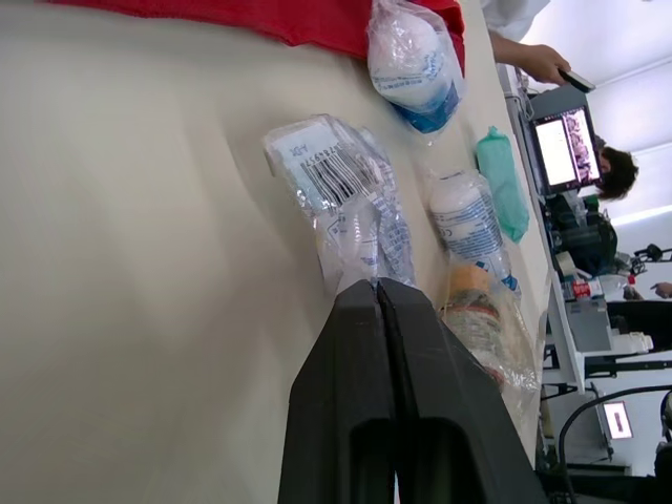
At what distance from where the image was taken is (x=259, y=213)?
0.398 ft

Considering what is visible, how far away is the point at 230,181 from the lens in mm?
115

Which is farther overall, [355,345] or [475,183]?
[475,183]

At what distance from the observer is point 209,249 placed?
102mm

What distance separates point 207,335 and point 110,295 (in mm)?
23

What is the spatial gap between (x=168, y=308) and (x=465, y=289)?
0.559 feet

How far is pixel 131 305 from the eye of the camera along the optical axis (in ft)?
0.268

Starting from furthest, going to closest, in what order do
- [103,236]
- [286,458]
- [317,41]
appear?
[317,41] → [103,236] → [286,458]

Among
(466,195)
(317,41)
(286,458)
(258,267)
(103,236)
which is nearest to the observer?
(286,458)

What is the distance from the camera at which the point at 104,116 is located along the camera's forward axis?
0.282ft

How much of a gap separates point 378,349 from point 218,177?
0.225 ft

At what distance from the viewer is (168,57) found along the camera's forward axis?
104mm

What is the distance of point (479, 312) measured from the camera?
20.7 centimetres

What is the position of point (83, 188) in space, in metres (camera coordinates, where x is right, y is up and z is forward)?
(-0.049, 0.012, 0.079)

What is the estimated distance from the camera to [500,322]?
0.212 m

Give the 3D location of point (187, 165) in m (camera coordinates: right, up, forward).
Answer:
(-0.037, 0.022, 0.102)

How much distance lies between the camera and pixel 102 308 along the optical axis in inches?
3.05

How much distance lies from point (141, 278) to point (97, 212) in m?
0.015

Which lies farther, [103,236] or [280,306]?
[280,306]

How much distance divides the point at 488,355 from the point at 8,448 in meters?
0.176

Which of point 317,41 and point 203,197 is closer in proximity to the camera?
point 203,197

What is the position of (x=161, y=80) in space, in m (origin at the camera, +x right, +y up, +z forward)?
(-0.043, 0.042, 0.100)

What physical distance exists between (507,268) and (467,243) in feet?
0.111
